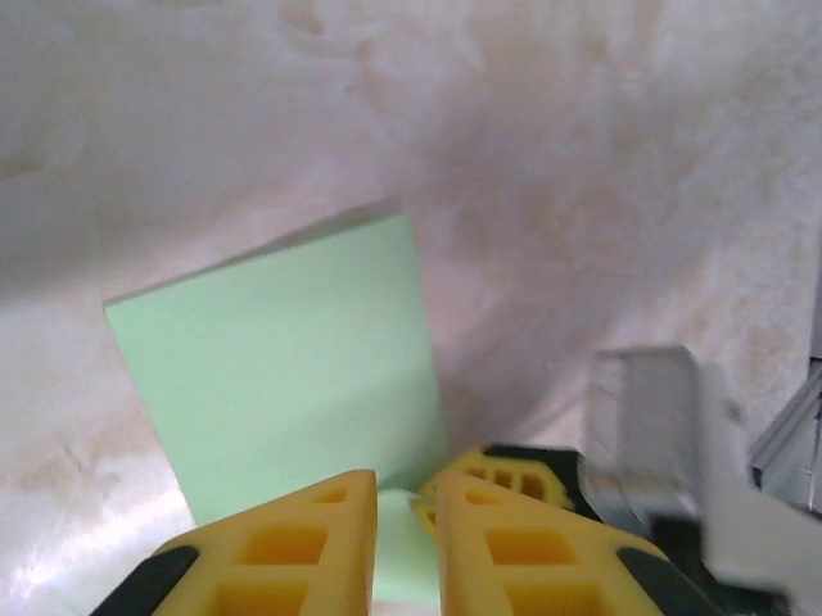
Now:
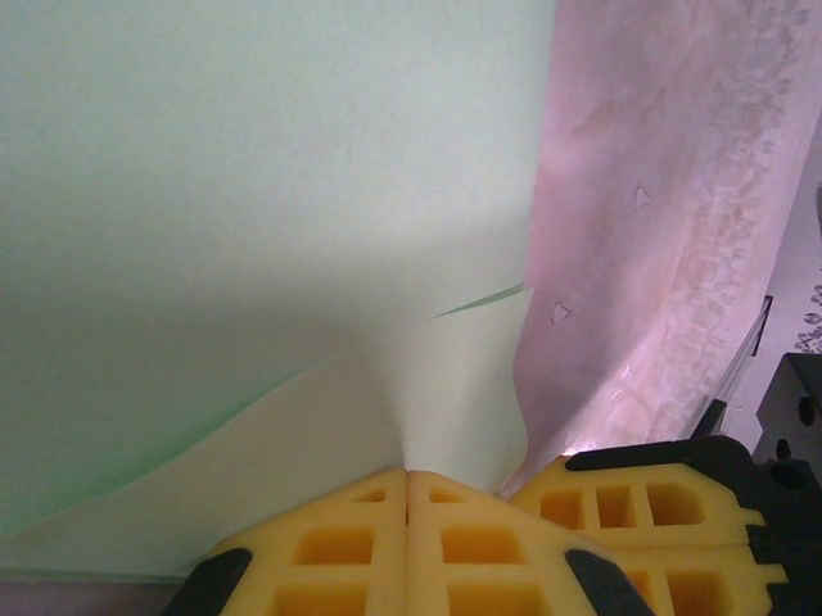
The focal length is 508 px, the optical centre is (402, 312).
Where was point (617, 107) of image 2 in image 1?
[508, 335]
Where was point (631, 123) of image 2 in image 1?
[525, 336]
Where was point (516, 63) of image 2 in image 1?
[427, 353]
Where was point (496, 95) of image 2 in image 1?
[417, 370]
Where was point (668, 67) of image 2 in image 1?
[553, 295]
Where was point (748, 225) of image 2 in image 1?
[724, 328]
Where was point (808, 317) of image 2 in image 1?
out of view
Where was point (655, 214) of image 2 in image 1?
[573, 368]
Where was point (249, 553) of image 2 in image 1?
on the gripper
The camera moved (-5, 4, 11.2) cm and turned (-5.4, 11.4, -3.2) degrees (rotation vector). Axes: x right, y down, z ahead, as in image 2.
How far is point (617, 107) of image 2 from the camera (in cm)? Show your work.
Same point in image 1: (508, 335)
Lens distortion: small
With the camera's turn undone = (508, 335) rotated by (5.4, -11.4, 3.2) degrees = (405, 290)
Shift in x = 405 − 617 = -212 px
Pixels from centre = 405 − 402 = 3 px
Depth = (focal length × move right − pixels from centre × move ahead) ÷ shift = (508 × (-5) − 3 × 11.2) ÷ (-212) = (-2540 − 33.6) ÷ (-212) = -2573.6 ÷ (-212) = 12.1 cm
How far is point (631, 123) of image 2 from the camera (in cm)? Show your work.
Same point in image 1: (525, 336)
Lens distortion: small
With the camera's turn undone = (525, 336) rotated by (5.4, -11.4, 3.2) degrees = (421, 292)
Shift in x = 421 − 631 = -210 px
Pixels from centre = 421 − 402 = 19 px
Depth = (focal length × move right − pixels from centre × move ahead) ÷ shift = (508 × (-5) − 19 × 11.2) ÷ (-210) = (-2540 − 212.8) ÷ (-210) = -2752.8 ÷ (-210) = 13.1 cm
